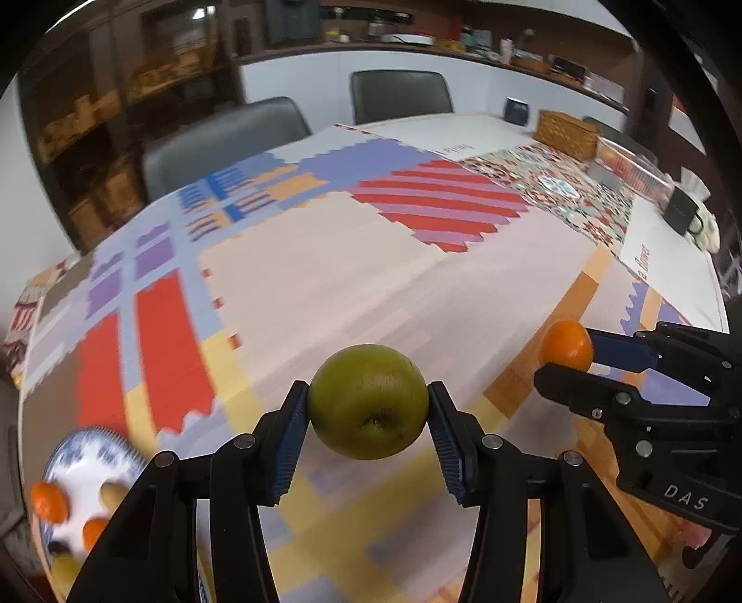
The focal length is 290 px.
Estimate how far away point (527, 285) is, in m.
0.223
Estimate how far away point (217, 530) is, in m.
0.042
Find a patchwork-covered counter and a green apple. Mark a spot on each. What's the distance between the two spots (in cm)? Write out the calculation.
Patchwork-covered counter: at (325, 279), depth ≈ 23.4 cm
Green apple: at (369, 401), depth ≈ 10.3 cm
Gap across the image ≈ 7.2 cm
Depth gap = 23.4 - 10.3 = 13.1 cm
Straight-line distance = √(gap across the image² + depth gap²) = √(7.2² + 13.1²) = 14.9 cm
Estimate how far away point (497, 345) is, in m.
0.188
